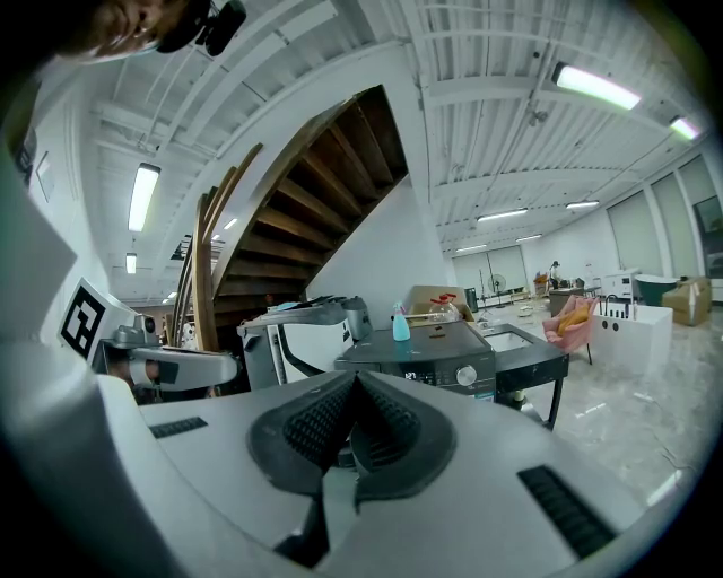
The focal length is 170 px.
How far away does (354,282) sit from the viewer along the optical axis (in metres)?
2.208

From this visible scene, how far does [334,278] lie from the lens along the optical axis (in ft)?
7.488

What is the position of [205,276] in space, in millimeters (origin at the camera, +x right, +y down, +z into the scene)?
(-1466, -85, 1247)

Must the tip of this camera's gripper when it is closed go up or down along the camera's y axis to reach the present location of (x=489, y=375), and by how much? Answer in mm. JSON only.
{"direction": "down", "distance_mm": 245}

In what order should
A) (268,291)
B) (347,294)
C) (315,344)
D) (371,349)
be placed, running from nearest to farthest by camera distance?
(371,349) → (315,344) → (268,291) → (347,294)

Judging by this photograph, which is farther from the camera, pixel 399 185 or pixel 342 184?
pixel 399 185

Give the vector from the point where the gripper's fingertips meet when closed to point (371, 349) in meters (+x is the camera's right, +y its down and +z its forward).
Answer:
(0.048, 0.243, 0.643)

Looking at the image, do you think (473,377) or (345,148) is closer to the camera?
(473,377)

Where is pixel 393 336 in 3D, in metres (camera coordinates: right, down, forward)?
(0.161, 0.266, 0.839)

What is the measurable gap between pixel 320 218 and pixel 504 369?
77.16 inches

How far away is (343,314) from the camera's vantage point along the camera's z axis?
119.7 cm

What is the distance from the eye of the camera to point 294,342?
0.880 metres

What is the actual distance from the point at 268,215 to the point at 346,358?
1254 mm

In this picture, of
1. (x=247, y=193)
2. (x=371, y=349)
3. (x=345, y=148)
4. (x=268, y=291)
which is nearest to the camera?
(x=371, y=349)

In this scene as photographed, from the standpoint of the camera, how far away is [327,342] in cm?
91.2

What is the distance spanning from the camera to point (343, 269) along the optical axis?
2242 millimetres

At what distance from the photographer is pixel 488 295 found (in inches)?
208.66

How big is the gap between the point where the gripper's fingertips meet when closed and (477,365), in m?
0.561

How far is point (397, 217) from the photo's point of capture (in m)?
2.075

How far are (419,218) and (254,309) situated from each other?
2410 millimetres

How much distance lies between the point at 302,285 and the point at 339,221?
1.077 meters

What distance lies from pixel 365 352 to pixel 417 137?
5.909 feet

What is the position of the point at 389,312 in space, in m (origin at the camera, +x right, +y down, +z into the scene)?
(0.340, 0.340, 2.096)

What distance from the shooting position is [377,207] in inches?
83.02

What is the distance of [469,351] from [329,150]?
5.198 ft

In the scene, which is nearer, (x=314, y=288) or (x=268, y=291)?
(x=268, y=291)

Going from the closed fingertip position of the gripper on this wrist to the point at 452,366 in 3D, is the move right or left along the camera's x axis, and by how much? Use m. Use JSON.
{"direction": "right", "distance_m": 0.303}
